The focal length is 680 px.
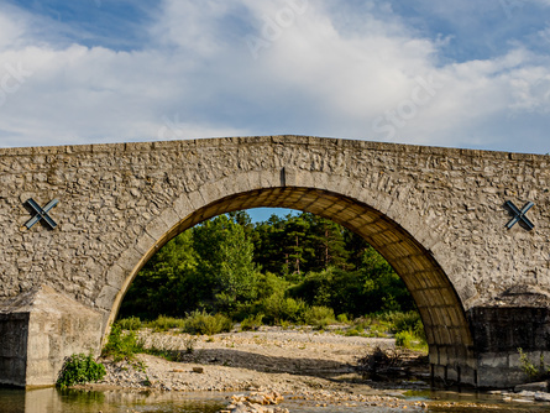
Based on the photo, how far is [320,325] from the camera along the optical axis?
3212cm

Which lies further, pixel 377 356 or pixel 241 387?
pixel 377 356

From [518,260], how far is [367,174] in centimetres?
393

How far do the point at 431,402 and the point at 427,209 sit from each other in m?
4.41

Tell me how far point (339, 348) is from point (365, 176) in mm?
9666

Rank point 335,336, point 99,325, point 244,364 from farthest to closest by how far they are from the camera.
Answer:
point 335,336, point 244,364, point 99,325

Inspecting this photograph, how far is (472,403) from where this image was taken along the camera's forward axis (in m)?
12.7

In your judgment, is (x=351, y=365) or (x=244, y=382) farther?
(x=351, y=365)

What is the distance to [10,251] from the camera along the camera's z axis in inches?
552

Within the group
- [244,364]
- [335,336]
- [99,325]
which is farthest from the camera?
[335,336]

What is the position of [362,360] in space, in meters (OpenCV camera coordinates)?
(2.55, 4.52, 20.56)

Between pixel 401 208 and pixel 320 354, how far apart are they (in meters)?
8.07

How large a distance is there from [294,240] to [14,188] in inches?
1420

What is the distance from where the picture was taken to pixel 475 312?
50.2 feet

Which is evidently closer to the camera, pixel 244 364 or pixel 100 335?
pixel 100 335

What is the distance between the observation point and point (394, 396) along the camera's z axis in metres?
13.8

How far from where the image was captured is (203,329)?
30.4 m

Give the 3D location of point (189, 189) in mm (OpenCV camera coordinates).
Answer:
(-1841, -363, 14587)

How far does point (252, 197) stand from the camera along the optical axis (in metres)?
15.8

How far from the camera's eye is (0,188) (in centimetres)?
1420

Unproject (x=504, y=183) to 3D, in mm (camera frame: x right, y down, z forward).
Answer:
(5223, -536, 15997)

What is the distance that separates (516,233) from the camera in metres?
15.8

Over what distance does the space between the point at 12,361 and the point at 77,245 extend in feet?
8.68
